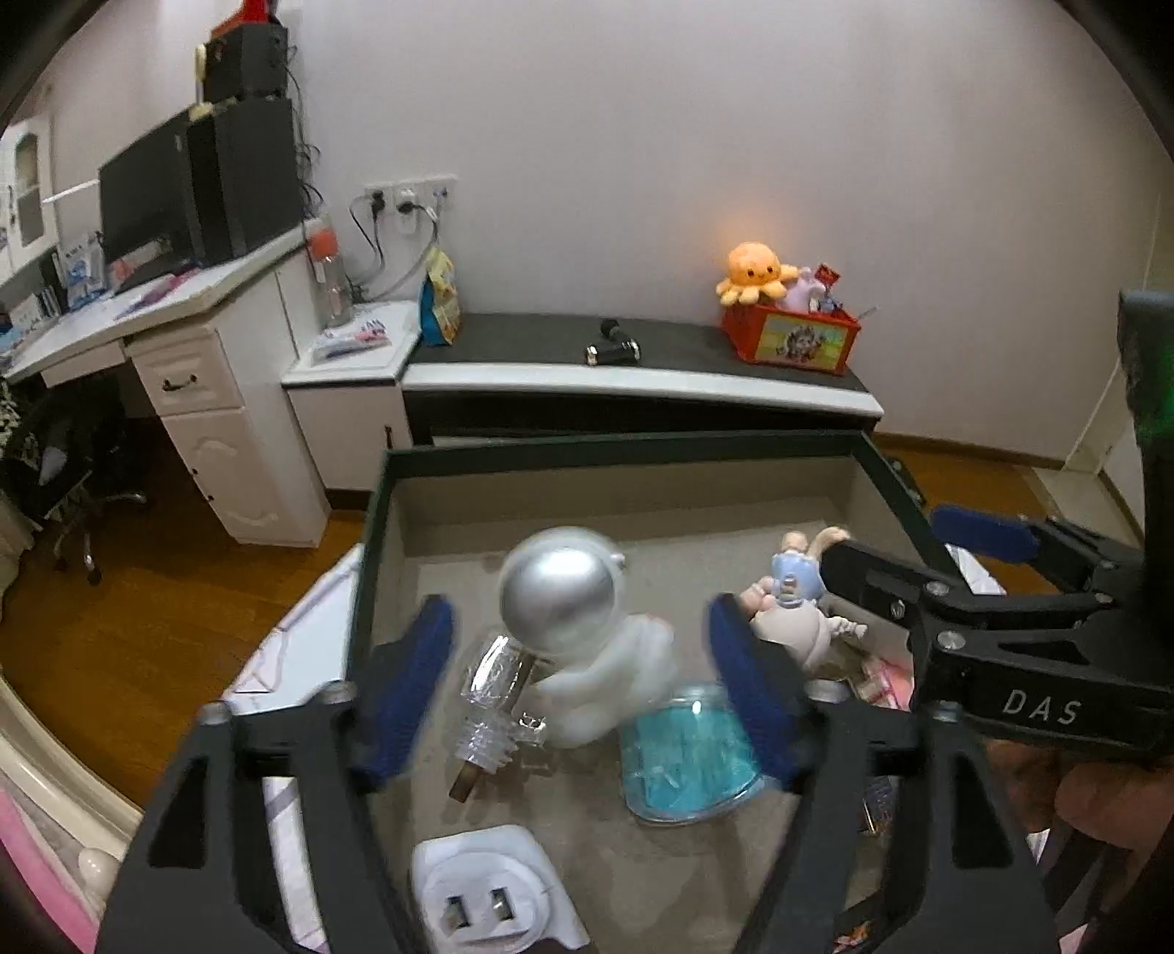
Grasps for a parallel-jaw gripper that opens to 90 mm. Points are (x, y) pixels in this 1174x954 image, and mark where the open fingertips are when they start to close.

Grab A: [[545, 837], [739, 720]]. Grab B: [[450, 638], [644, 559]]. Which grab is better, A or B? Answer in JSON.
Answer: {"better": "B", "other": "misses"}

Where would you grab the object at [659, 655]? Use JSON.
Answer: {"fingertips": [[462, 649], [653, 581]]}

